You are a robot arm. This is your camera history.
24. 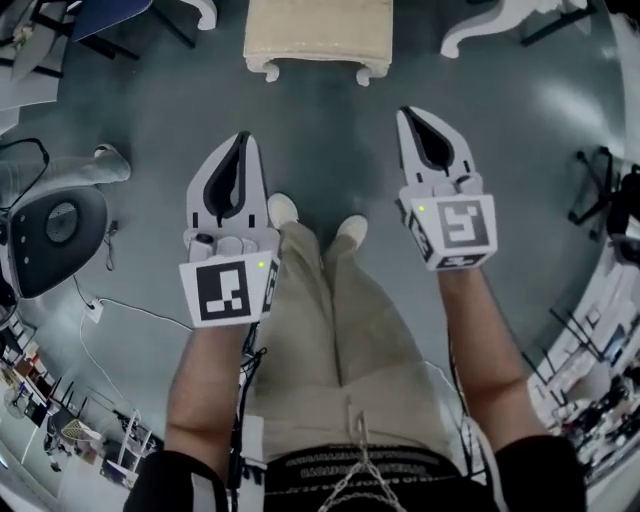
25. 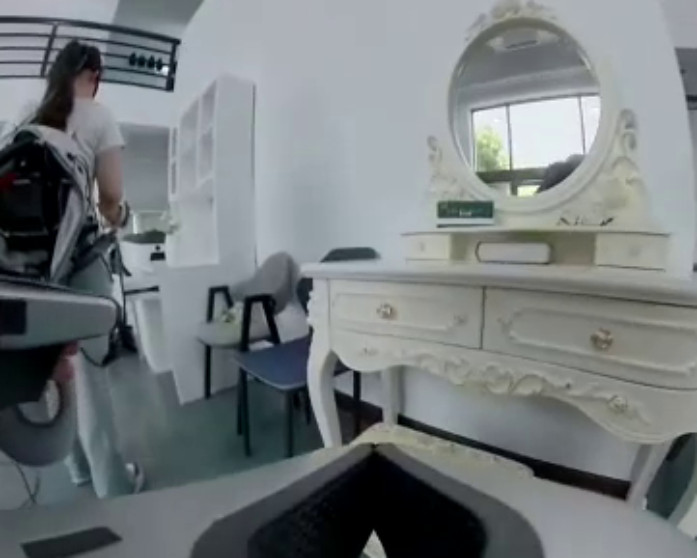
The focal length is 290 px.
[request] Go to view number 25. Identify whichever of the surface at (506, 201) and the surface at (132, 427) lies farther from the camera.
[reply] the surface at (132, 427)
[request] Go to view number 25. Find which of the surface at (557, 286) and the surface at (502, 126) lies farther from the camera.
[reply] The surface at (502, 126) is further away.
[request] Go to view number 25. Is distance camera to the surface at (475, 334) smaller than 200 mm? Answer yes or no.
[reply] no
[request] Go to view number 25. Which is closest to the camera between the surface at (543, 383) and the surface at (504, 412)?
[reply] Should be the surface at (543, 383).
